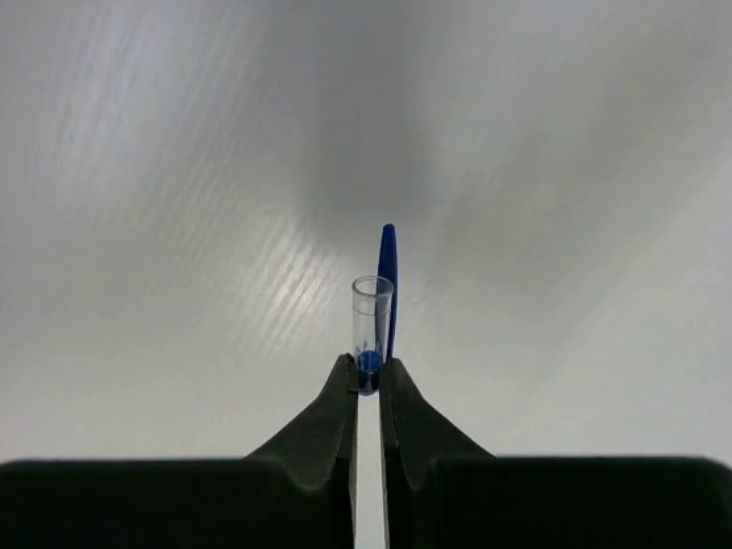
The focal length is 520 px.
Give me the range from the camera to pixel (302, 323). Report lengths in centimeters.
About 21.5 centimeters.
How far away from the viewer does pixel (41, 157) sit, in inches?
Its depth is about 7.4 inches.
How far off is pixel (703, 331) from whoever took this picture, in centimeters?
About 22.1 centimeters from the camera.
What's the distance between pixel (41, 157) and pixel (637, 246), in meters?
~0.227 meters
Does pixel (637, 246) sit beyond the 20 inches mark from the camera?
no
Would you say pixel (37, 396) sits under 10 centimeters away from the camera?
no
